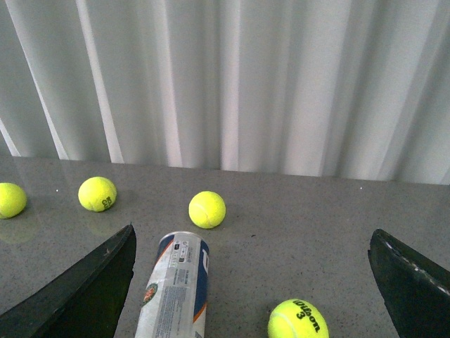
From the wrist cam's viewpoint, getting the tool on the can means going down.
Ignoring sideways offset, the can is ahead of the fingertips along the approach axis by 12.0 cm.
